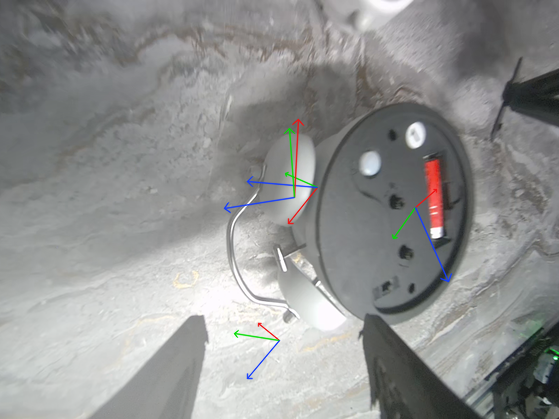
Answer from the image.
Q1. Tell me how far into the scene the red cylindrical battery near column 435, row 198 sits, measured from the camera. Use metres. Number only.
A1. 0.139

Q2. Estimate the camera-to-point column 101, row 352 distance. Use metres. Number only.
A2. 0.137

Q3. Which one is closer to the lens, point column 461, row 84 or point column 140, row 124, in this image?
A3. point column 140, row 124

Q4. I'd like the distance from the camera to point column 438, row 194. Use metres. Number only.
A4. 0.140

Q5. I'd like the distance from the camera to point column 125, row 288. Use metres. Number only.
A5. 0.137

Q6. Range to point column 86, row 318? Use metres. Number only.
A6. 0.132

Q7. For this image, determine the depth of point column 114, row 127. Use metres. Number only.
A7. 0.124

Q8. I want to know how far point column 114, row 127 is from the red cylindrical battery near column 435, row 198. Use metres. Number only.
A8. 0.185

